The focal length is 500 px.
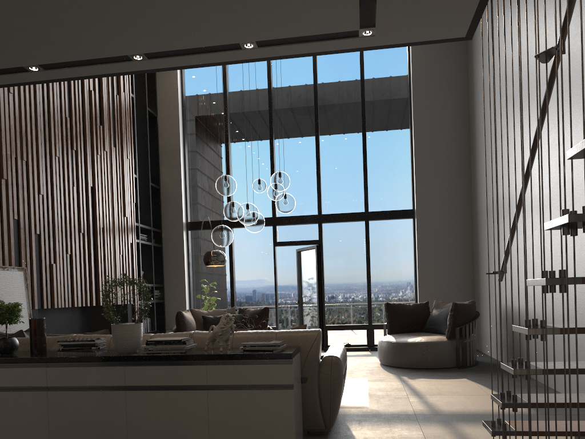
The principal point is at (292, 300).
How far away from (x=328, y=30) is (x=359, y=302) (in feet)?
21.5

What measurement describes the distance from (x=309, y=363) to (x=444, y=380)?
9.23 ft

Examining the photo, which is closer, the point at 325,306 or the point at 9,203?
the point at 9,203

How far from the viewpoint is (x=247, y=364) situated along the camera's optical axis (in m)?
3.27

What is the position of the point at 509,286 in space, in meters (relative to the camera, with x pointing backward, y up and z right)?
(-6.60, 0.19, 2.87)

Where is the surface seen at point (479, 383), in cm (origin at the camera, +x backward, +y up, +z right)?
(-562, -92, 210)

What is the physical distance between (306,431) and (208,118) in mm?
7471

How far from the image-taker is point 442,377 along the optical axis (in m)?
6.06

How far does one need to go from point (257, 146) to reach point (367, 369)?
4.95 meters

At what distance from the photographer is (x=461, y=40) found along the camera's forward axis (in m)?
3.17

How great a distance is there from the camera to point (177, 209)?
9.44 metres

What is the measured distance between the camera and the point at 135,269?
26.2 feet

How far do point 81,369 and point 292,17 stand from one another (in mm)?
2599

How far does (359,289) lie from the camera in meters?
9.25

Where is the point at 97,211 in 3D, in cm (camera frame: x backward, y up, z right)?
(-682, 122, -266)

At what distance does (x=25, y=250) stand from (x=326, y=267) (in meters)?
5.28

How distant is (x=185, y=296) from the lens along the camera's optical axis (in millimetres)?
9449

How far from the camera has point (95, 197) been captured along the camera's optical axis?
6808 mm

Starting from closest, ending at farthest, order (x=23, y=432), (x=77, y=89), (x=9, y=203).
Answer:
(x=23, y=432)
(x=9, y=203)
(x=77, y=89)

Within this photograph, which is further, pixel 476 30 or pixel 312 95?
pixel 312 95

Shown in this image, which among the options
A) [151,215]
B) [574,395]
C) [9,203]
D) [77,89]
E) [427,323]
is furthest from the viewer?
[151,215]

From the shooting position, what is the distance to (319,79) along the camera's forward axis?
9.28 meters

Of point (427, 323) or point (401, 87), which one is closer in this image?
point (427, 323)
